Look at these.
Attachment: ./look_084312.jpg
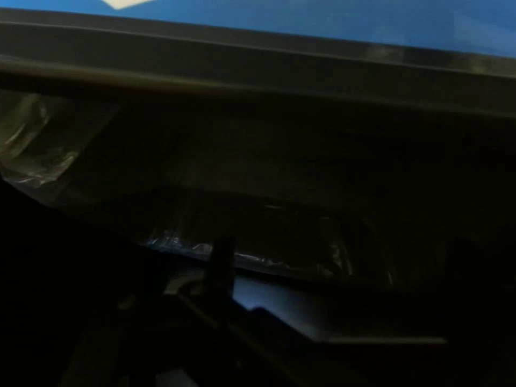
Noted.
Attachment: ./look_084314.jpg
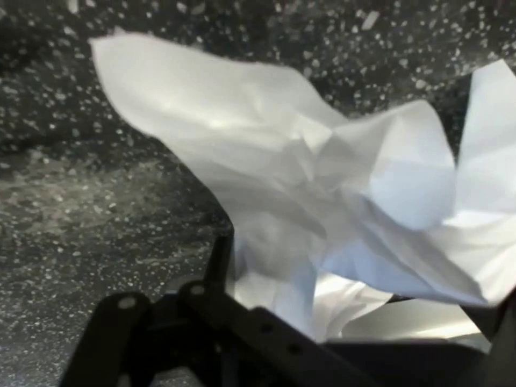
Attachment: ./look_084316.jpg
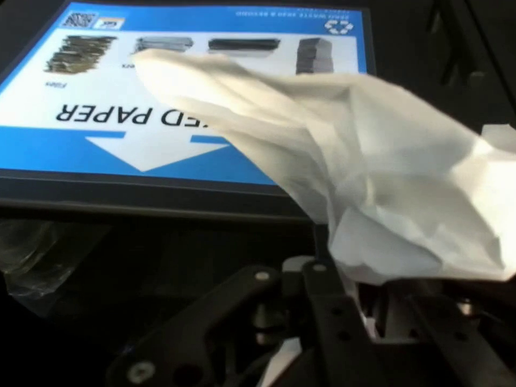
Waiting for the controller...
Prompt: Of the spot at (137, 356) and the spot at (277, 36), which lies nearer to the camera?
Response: The spot at (137, 356), by the look of it.

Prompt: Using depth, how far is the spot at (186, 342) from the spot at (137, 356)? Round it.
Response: That's roughly 0.01 m.

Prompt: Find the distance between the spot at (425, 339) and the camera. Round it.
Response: The camera is 0.09 m from the spot at (425, 339).

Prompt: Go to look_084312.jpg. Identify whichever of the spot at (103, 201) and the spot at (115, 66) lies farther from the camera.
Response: The spot at (103, 201) sits farther back.

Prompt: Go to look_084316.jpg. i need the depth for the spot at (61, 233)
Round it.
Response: 0.38 m from the camera.

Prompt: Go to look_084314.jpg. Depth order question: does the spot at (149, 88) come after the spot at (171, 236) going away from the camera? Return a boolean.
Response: false

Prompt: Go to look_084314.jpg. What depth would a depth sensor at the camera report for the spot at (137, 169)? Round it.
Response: Roughly 0.15 m from the viewpoint.

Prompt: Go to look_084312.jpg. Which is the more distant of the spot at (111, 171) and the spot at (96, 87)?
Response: The spot at (111, 171) is the farther one.

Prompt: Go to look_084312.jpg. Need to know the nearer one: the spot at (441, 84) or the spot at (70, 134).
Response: The spot at (441, 84), I think.

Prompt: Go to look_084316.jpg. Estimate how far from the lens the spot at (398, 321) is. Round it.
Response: Roughly 0.11 m.

